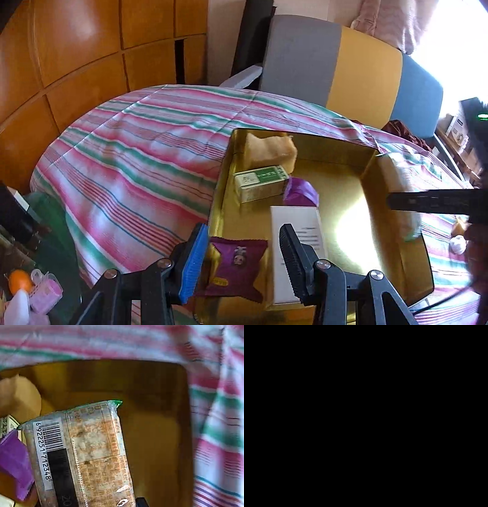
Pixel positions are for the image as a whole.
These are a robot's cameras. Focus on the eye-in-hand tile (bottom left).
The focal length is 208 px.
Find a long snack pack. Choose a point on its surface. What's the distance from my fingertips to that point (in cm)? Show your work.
Where the fingertips would meet: pixel (92, 503), depth ≈ 12.9 cm
Long snack pack: pixel (85, 473), depth ≈ 9.9 cm
Ahead = object depth - fingertip depth = 9.9 - 12.9 = -3.0 cm
Right of the fingertips ≈ -0.4 cm
Down from the fingertips ≈ -2.3 cm
Distance = √(ahead² + right² + down²) = √((-3.0)² + (-0.4)² + (-2.3)²) = 3.8 cm
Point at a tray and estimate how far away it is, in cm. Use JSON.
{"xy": [163, 399], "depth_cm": 21.9}
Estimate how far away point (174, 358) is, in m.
0.245
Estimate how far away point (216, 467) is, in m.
0.174
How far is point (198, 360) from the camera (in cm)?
22.4
